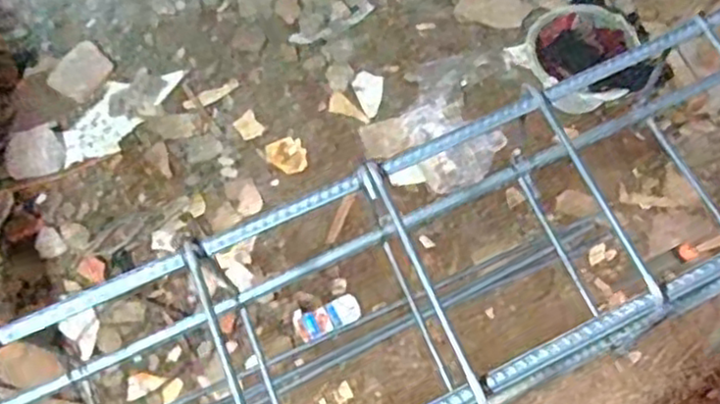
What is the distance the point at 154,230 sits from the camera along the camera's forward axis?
1.659 metres

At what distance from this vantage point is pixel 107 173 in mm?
1741

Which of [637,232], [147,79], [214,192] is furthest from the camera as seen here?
[147,79]

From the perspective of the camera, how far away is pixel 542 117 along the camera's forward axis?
167.1 cm

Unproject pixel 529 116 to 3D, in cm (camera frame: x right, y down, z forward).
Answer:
(40.9, -20.7, 168.4)

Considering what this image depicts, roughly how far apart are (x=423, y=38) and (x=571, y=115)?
1.536 ft

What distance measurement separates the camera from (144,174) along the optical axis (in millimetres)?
1732

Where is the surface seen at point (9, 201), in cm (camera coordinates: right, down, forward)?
(-80.4, -0.3, 172.4)

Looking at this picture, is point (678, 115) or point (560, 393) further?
point (678, 115)

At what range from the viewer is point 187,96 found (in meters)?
1.832

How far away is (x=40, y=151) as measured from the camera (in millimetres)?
1757

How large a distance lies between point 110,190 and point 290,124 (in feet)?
1.455

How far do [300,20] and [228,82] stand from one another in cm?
26.4

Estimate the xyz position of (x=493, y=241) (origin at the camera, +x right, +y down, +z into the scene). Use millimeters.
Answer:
(311, 92, 1636)

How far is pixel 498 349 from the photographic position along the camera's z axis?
1428 millimetres

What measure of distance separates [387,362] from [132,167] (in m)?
0.773

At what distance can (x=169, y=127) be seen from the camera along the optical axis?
5.802 feet

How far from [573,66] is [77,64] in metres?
1.254

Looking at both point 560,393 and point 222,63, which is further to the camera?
point 222,63

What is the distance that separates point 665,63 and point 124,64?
53.18 inches

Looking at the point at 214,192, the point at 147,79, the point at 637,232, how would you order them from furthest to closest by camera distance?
the point at 147,79 → the point at 214,192 → the point at 637,232

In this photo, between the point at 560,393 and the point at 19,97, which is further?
the point at 19,97

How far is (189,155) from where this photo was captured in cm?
173.9
